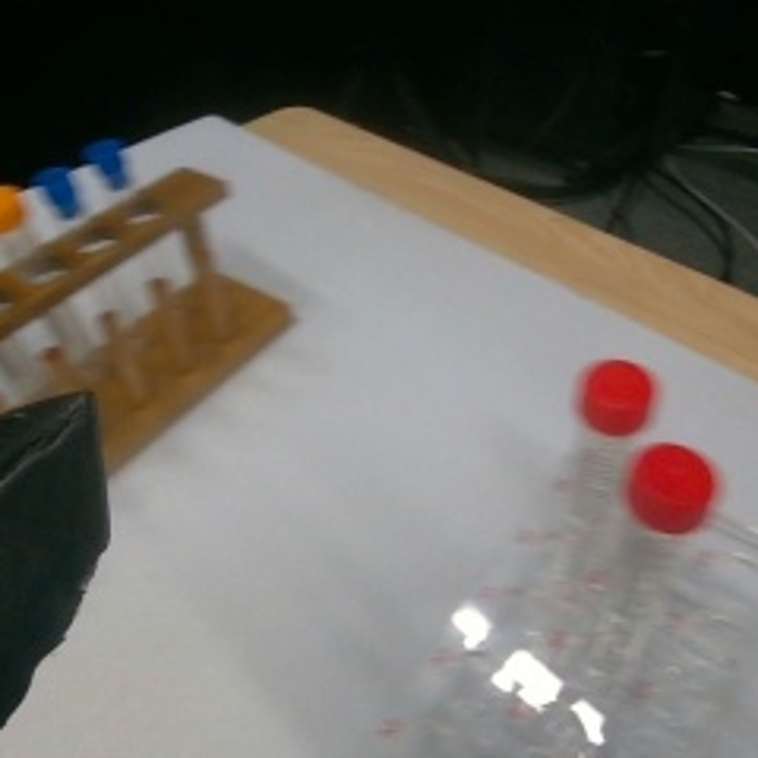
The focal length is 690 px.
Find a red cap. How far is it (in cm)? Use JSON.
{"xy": [667, 469], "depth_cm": 16.5}
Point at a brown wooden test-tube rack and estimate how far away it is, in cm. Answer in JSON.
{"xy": [162, 358], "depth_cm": 37.1}
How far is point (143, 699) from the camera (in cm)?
25.7
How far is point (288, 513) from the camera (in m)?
0.314
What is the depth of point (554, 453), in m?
0.331
